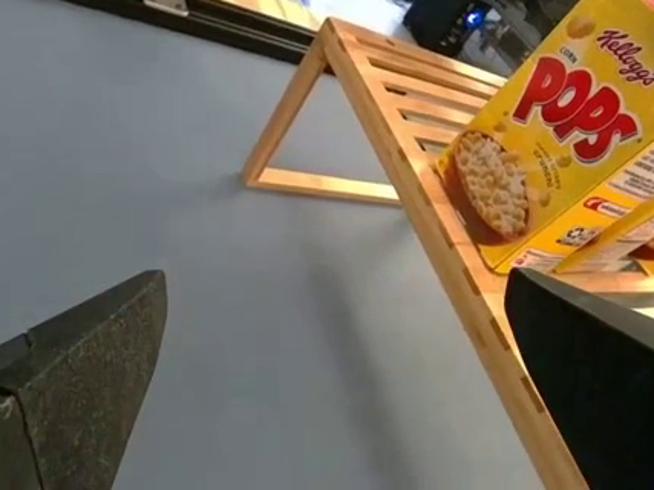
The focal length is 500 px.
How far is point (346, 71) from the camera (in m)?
0.329
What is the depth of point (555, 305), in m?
0.089
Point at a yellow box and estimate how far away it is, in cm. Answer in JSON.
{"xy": [636, 91], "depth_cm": 18.7}
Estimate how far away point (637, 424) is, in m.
0.071
